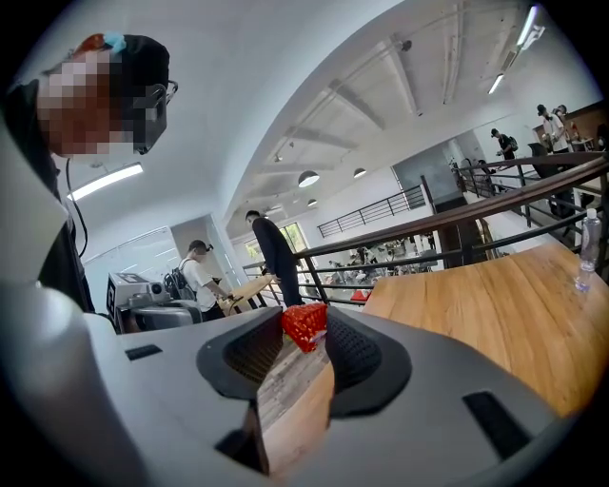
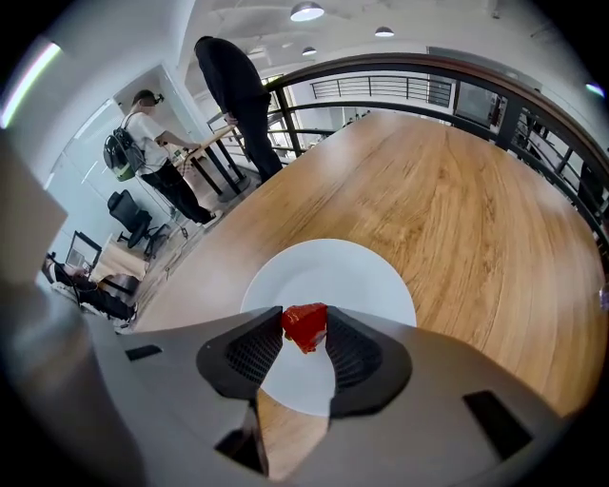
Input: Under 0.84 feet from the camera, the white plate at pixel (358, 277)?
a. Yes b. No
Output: a.
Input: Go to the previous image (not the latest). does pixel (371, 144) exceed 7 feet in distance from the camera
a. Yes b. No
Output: a.
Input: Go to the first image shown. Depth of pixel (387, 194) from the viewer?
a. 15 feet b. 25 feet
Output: a.
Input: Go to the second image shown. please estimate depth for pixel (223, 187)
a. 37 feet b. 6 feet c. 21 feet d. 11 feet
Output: b.
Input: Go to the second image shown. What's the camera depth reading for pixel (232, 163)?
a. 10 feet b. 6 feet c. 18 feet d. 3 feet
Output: b.
